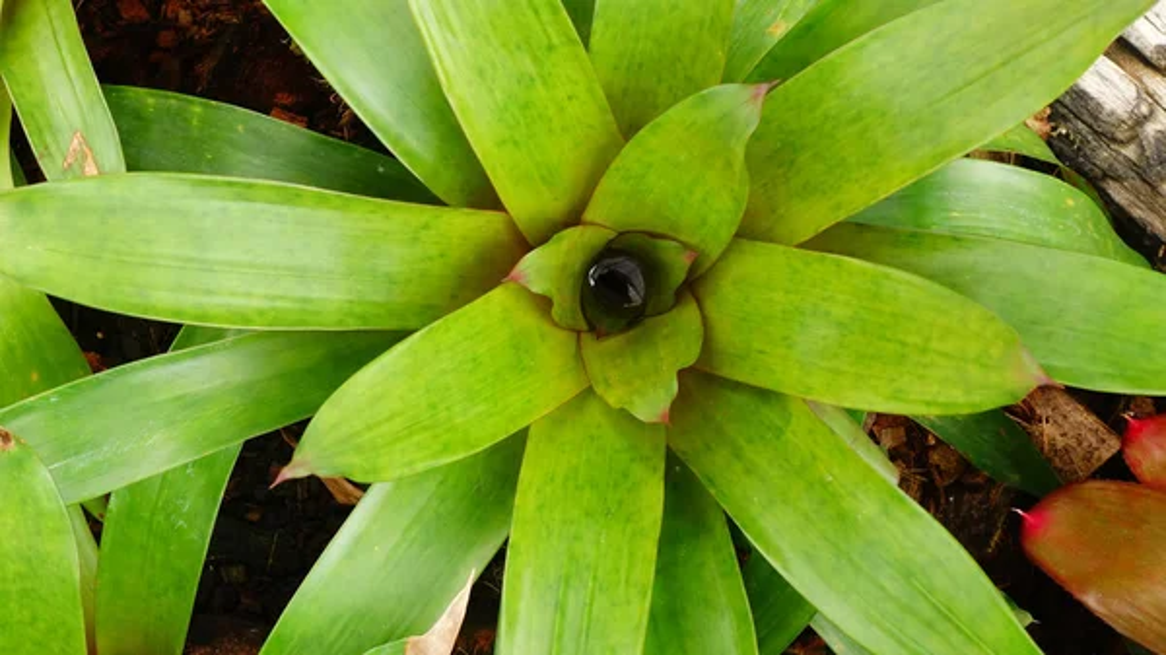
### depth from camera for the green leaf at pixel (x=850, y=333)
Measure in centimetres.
73.5

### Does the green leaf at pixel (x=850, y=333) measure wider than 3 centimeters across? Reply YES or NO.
YES

